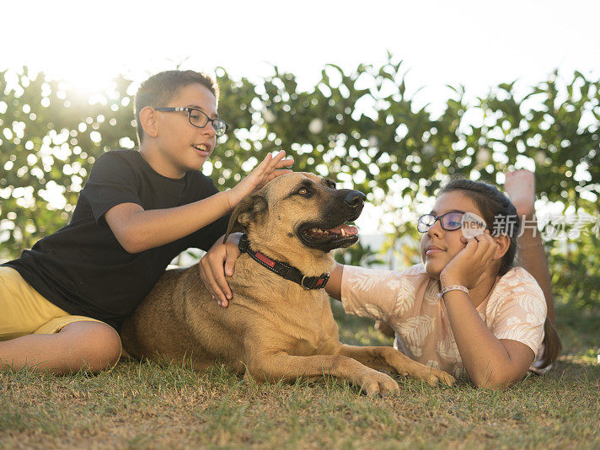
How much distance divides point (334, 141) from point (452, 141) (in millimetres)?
1070

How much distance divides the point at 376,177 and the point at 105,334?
9.33 feet

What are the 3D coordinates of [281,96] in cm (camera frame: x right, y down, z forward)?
(-16, -116, 475)

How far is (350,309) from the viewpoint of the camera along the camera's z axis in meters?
3.36

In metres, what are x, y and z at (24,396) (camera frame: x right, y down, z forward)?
(-1.14, 0.71, 2.22)

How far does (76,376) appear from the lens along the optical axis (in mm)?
2663

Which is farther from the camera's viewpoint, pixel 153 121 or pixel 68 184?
pixel 68 184

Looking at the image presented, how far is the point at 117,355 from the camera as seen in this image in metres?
2.99

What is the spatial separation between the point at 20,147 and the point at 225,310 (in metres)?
2.77

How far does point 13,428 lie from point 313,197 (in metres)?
1.76

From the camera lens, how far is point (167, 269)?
12.5 feet

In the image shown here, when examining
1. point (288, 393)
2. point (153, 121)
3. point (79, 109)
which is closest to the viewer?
point (288, 393)

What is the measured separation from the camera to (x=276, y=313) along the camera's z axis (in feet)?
9.05

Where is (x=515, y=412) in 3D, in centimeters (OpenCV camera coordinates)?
(85, 74, 206)

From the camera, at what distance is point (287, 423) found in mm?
1837

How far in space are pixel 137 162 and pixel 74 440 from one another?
193cm

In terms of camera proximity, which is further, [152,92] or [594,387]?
[152,92]

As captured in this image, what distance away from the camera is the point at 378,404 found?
208 centimetres

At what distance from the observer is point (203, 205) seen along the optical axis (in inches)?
109

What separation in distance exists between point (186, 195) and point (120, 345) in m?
1.02

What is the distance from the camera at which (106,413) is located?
2013 millimetres

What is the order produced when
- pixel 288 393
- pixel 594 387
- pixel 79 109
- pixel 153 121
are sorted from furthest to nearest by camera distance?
pixel 79 109, pixel 153 121, pixel 594 387, pixel 288 393

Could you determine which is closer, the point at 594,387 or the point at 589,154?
the point at 594,387
